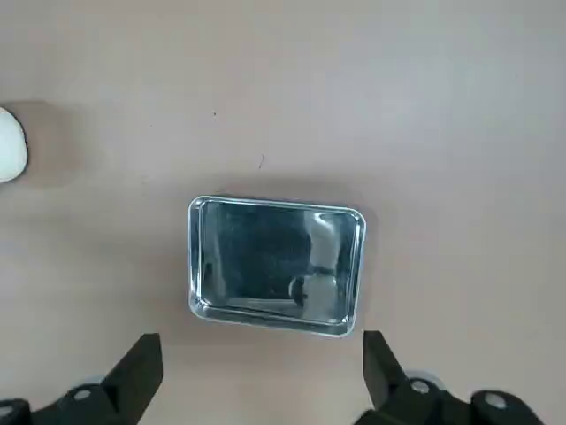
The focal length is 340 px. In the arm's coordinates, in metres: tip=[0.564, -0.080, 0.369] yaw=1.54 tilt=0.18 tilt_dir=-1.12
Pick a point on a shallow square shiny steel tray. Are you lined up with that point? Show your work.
Shallow square shiny steel tray: pixel (275, 263)
Where the gripper would land: (318, 202)
Gap right in the picture: about -0.066 m
Gap up in the picture: about -0.097 m
Picture right, in the arm's axes = (cos(yaw), sin(yaw)) = (cos(1.54), sin(1.54)) = (0.031, 1.000)
Picture up, in the arm's axes = (-sin(yaw), cos(yaw)) = (-1.000, 0.031)
Move = gap right * picture right + gap up * picture up = -0.066 * (0.031, 1.000) + (-0.097) * (-1.000, 0.031) = (0.095, -0.069) m
Target = tip + move = (0.564, -0.080) + (0.095, -0.069) = (0.659, -0.149) m
Length of the move = sqrt(0.095^2 + (-0.069)^2) = 0.117 m
Lined up (within 0.02 m)? 0.117 >= 0.02, so no
